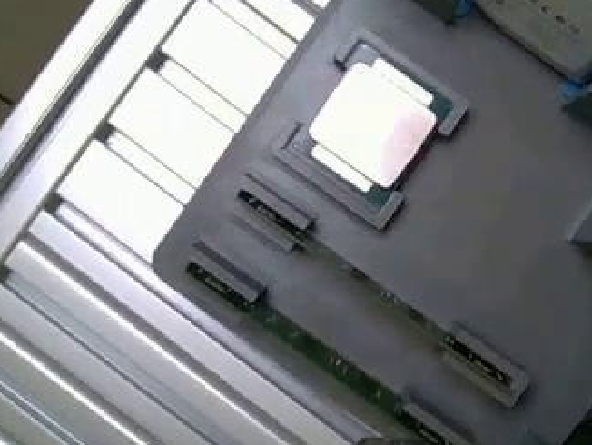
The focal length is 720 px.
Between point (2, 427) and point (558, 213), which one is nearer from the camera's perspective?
point (558, 213)

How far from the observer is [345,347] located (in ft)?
1.009

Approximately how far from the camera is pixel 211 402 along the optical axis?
32.0cm

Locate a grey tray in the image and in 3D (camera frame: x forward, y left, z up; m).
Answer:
(518, 231), at (0.301, -0.095, -0.004)

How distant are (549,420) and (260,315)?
132 mm

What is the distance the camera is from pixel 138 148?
32.7 cm

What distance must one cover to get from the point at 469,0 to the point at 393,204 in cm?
9.1

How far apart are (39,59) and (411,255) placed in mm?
1046

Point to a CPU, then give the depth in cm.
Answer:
(374, 126), 29.4 cm

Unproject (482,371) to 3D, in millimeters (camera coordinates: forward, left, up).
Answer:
(278, -74, -59)

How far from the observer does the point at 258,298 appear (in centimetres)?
30.6

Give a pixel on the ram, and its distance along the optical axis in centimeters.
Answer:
(331, 355), 29.9 centimeters

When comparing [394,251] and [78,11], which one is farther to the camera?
[78,11]

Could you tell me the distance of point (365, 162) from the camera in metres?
0.294

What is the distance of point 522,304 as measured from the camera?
0.986ft

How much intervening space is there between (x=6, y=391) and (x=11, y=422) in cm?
1.4

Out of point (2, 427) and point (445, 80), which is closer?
point (445, 80)

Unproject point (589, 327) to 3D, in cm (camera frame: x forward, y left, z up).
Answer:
(29.9, -12.6, -4.5)

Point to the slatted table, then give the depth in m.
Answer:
[98,360], 0.325 m

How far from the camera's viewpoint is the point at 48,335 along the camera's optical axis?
327 mm

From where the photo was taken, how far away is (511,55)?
0.303m
